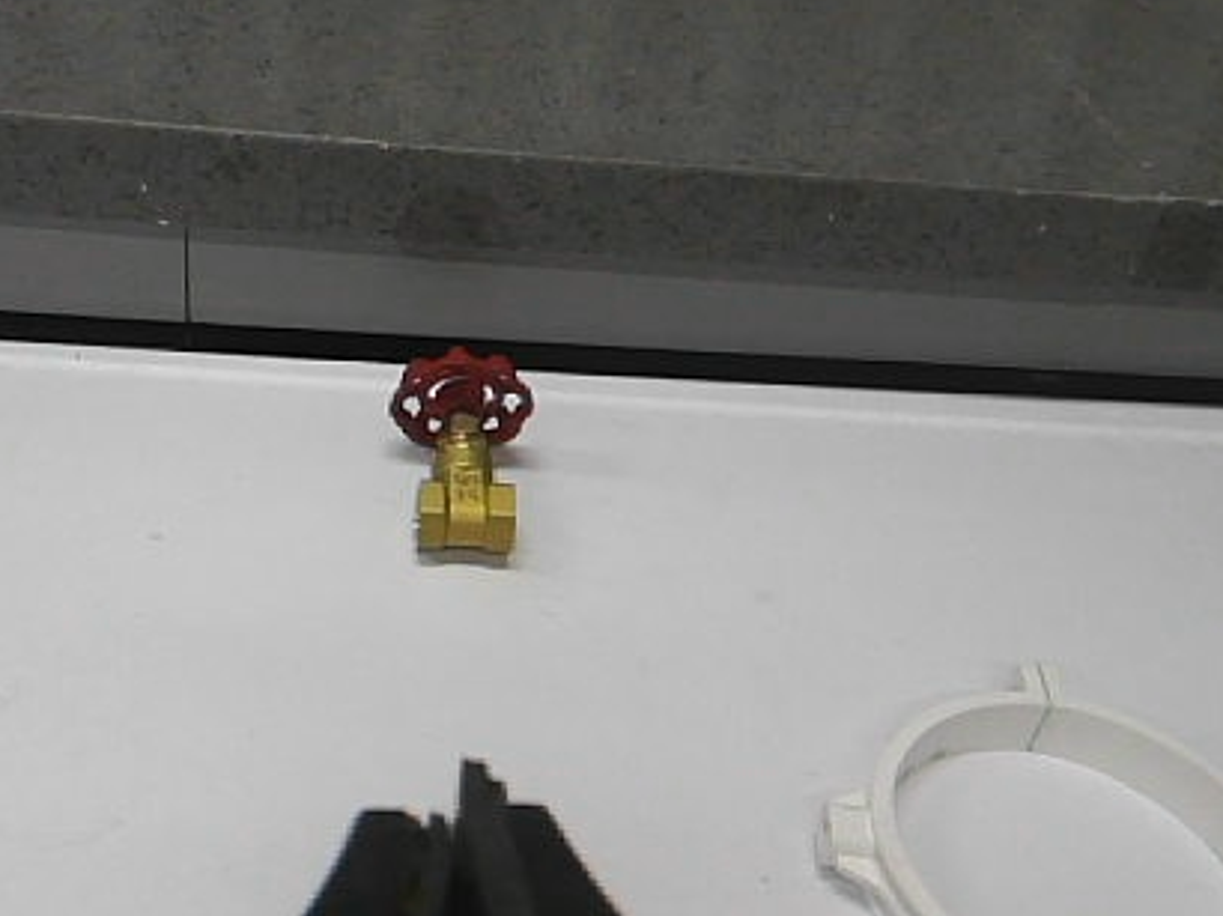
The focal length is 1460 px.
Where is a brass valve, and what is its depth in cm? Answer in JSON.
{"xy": [460, 401], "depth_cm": 53.4}
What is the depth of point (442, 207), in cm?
55.3
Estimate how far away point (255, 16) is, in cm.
61.2
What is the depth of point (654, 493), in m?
0.549
